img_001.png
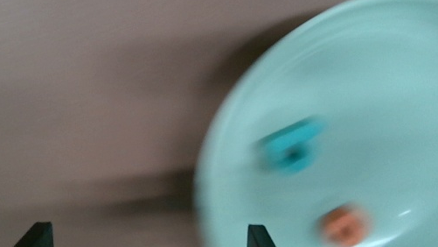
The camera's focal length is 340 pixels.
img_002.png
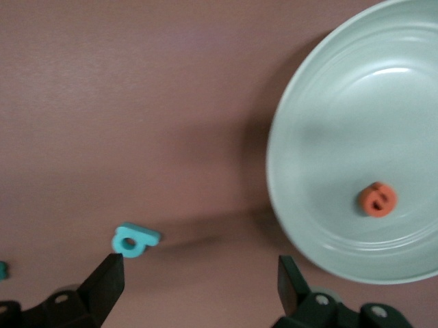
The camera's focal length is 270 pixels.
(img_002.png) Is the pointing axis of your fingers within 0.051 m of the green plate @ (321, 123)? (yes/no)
No.

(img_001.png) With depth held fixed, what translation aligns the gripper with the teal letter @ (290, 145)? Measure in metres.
Move 0.075 m to the right and 0.036 m up to align with the teal letter @ (290, 145).

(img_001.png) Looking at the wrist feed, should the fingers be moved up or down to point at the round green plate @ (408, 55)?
Move up in the image.

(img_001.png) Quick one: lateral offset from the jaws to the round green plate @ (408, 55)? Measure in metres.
That's 0.138 m to the right.

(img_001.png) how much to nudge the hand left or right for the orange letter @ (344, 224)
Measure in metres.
Roughly 0.113 m to the right.

